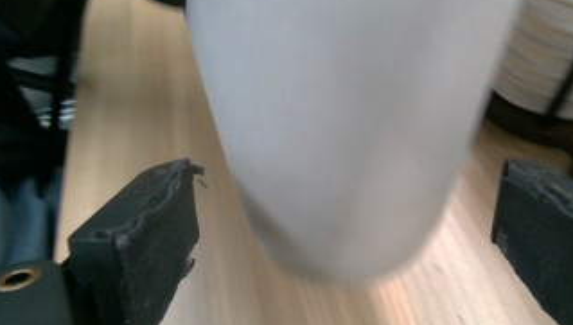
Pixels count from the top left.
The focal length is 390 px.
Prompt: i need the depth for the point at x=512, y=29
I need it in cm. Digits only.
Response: 19.3

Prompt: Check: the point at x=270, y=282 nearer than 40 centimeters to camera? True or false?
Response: true

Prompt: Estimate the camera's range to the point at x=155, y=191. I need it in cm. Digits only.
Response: 8.1

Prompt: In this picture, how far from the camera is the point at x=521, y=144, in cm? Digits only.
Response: 21.8

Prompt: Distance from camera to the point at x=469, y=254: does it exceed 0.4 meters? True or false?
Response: false

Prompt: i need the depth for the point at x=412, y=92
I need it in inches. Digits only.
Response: 3.3

